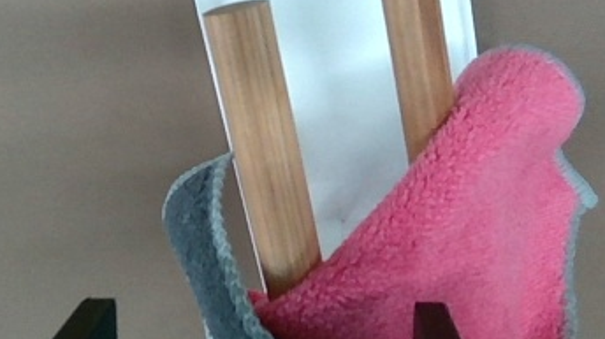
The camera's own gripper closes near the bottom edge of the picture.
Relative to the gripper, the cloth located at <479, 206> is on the right.
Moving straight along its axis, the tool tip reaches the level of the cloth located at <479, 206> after 0.6 cm.
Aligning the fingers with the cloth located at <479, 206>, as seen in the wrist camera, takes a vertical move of 2.8 cm up.
